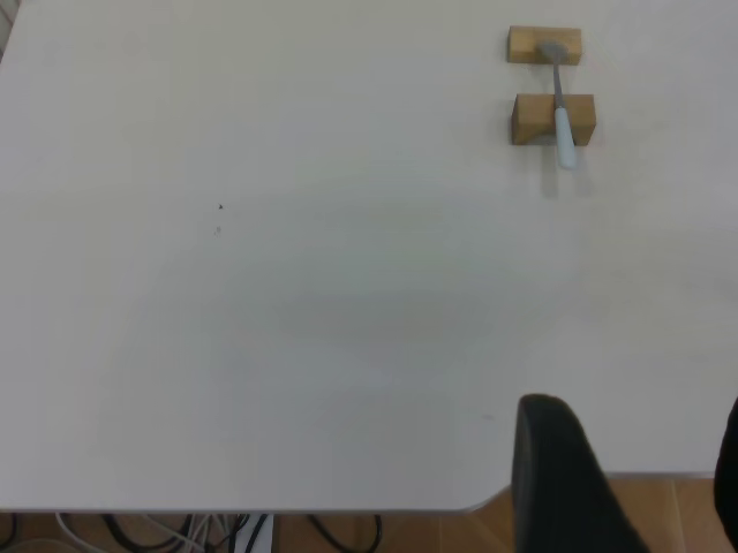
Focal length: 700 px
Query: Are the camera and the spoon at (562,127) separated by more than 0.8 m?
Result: No
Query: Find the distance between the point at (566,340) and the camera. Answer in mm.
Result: Around 503 mm
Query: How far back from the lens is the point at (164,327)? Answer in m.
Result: Around 0.513 m
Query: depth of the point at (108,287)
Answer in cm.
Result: Around 52.8 cm
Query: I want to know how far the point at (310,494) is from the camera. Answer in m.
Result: Around 0.460 m
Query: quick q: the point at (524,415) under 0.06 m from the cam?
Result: No
